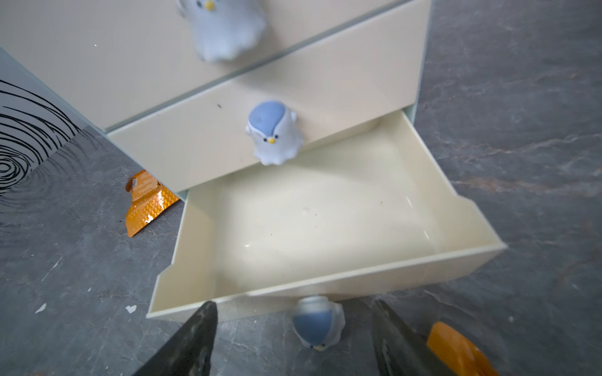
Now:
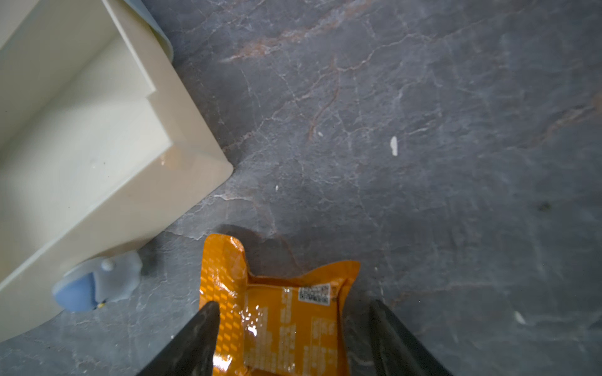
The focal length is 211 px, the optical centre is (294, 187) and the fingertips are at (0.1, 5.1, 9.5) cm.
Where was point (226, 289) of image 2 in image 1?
out of view
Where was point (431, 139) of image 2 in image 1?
out of view
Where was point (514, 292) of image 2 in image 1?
out of view
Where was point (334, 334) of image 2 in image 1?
out of view
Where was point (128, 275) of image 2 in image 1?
[338, 328]
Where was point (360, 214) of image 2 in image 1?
out of view
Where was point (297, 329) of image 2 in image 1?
out of view
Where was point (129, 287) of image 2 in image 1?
[333, 341]
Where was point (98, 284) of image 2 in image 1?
[332, 326]
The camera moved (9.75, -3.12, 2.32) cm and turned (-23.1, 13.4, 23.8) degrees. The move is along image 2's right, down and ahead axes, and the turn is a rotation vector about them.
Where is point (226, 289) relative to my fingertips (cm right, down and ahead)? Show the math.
In image 1: out of view, so can't triangulate
Estimated depth ≈ 9.7 cm
Right of the camera ≈ -3.1 cm
Down from the camera ≈ 4.4 cm
Offset = (right, down, depth) - fingertips = (-3.1, 4.4, 9.7) - (0.1, 5.1, 9.5) = (-3.2, -0.7, 0.2) cm
If I closed now, would that point be between the fingertips? maybe
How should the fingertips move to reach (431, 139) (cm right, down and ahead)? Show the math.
In image 1: out of view, so can't triangulate
Estimated depth ≈ 9.9 cm
Right of the camera ≈ 6.5 cm
Down from the camera ≈ -2.1 cm
Offset = (right, down, depth) - fingertips = (6.5, -2.1, 9.9) - (0.1, 5.1, 9.5) = (6.4, -7.2, 0.4) cm
If I closed now, would that point be between the fingertips? no
